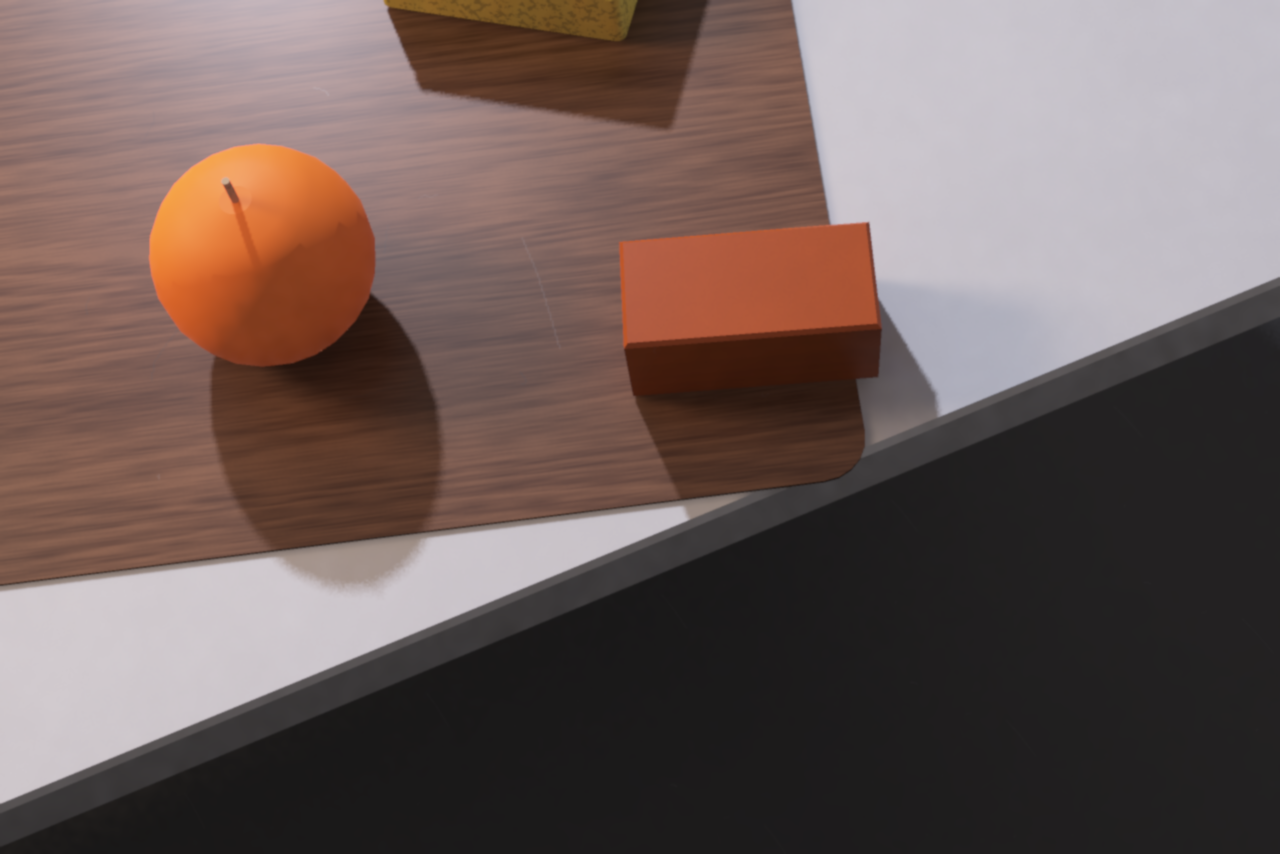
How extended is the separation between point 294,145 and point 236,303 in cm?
10.5

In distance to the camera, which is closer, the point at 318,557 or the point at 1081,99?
the point at 318,557

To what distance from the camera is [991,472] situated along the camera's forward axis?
55.47 inches

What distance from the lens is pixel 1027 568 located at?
4.502 feet

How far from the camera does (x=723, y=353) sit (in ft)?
1.788

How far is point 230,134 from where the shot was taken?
0.627 meters

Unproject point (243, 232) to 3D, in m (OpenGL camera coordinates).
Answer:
(-0.116, 0.057, -0.534)

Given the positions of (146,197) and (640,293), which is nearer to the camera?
(640,293)

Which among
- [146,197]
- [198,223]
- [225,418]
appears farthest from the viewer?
[146,197]

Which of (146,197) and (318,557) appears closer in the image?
(318,557)

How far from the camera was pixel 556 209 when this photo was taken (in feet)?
1.974

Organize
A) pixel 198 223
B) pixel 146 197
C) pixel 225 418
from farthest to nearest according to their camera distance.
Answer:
1. pixel 146 197
2. pixel 225 418
3. pixel 198 223

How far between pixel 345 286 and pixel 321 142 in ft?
0.306

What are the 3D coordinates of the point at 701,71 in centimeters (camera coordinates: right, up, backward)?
(2.1, 12.1, -62.1)

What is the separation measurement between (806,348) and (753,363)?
1.7 centimetres

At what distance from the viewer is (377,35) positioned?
64.0 cm

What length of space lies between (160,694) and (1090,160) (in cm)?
33.8

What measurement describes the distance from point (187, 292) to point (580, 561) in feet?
0.463

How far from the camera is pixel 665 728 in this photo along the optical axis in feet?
4.401

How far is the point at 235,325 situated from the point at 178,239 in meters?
0.030

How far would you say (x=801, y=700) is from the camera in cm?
134.2

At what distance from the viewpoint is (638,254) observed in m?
0.552

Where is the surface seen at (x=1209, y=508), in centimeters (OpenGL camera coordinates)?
(43.1, -6.2, -138.1)
